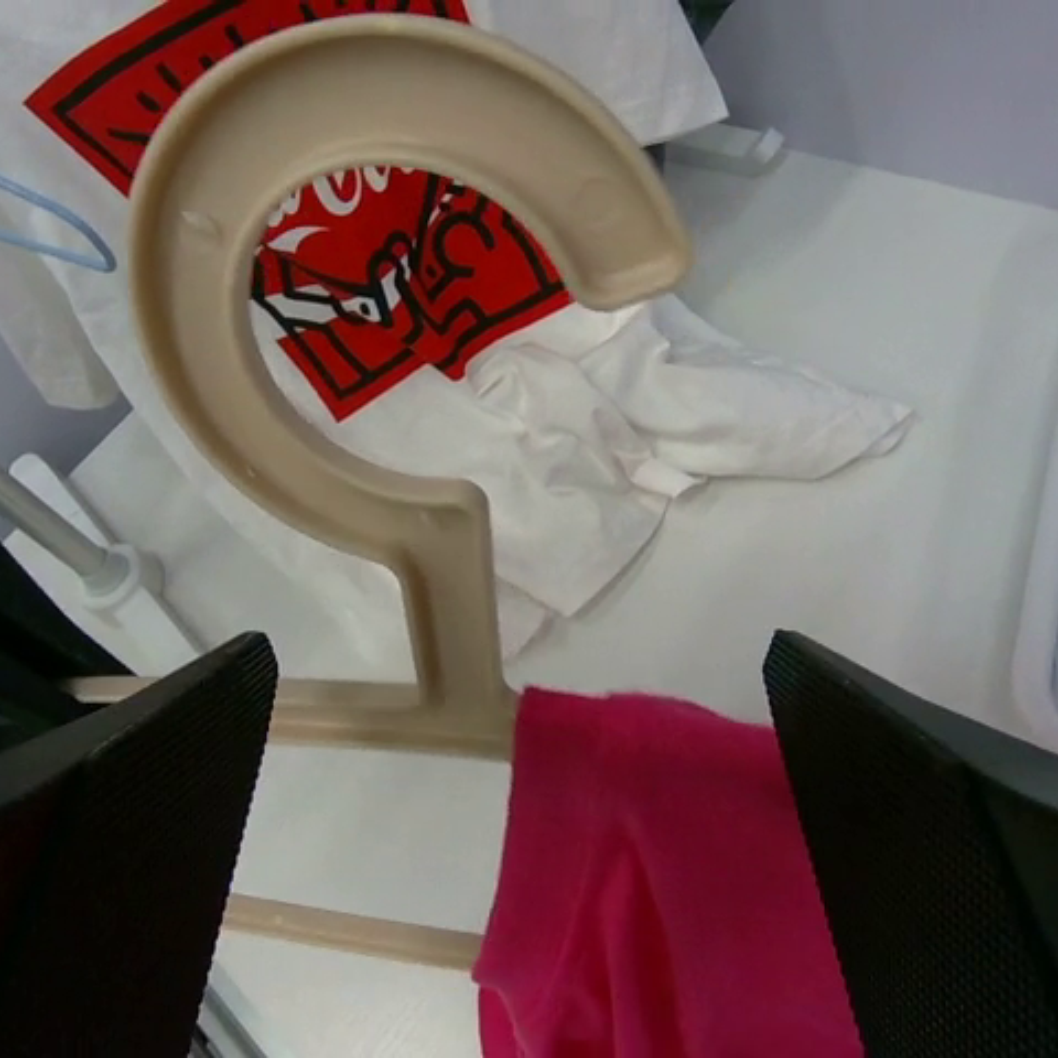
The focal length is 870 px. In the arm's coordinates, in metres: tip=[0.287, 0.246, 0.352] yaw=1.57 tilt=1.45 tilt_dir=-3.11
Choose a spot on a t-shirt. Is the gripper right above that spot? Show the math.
T-shirt: pixel (695, 887)
Going straight down, the gripper lands at: (514, 651)
Gap right in the picture ≈ 0.022 m
Gap up in the picture ≈ -0.033 m
Picture right, in the arm's axes = (cos(yaw), sin(yaw)) = (cos(1.57), sin(1.57)) = (0.001, 1.000)
Picture up, in the arm's axes = (-sin(yaw), cos(yaw)) = (-1.000, 0.001)
Move = gap right × picture right + gap up × picture up = 0.022 × (0.001, 1.000) + (-0.033) × (-1.000, 0.001) = (0.033, 0.022) m
Goal = tip + move = (0.287, 0.246) + (0.033, 0.022) = (0.320, 0.268) m
Length of the move = √(0.033² + 0.022²) = 0.040 m
Lined up (within 0.02 m)? 0.040 ≥ 0.02, so no
